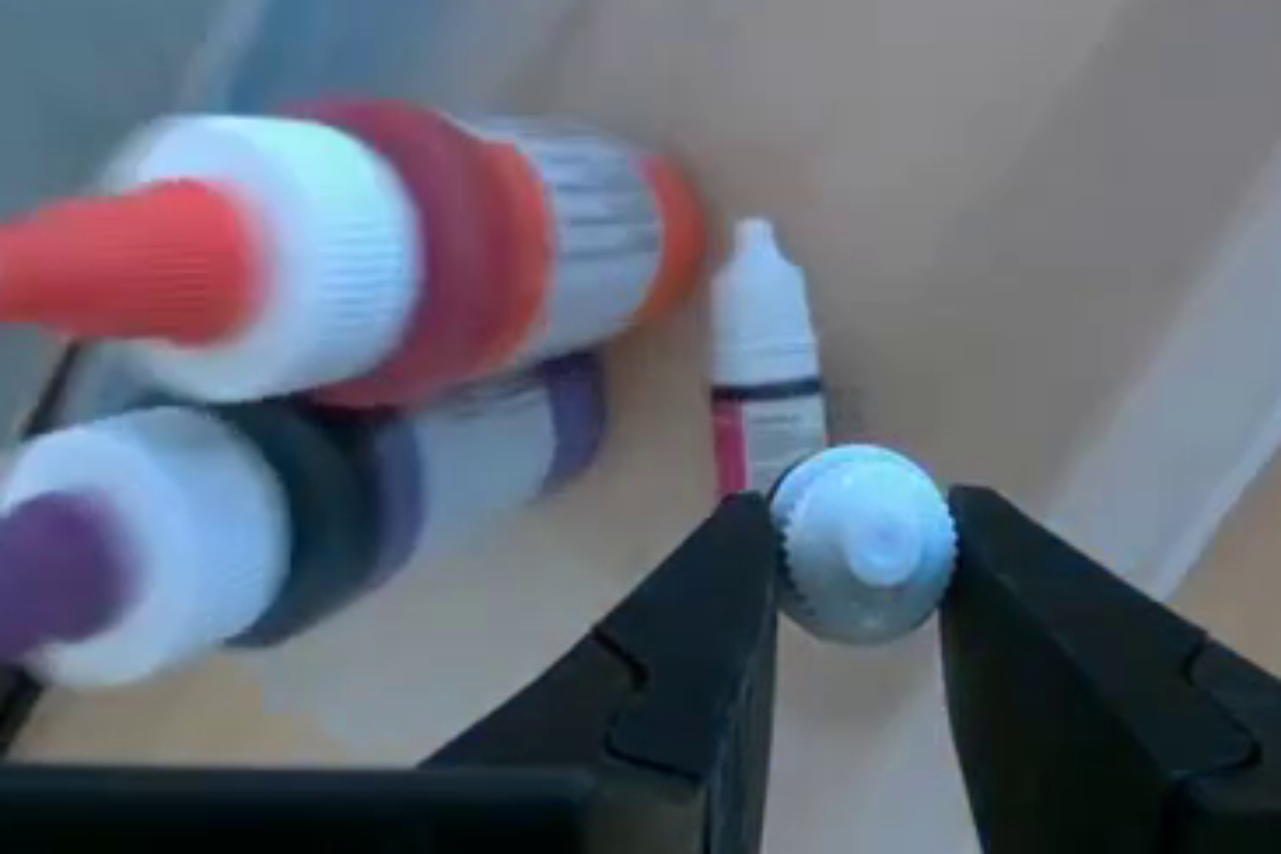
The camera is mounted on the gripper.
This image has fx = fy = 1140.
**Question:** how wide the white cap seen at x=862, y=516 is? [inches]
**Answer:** 0.6

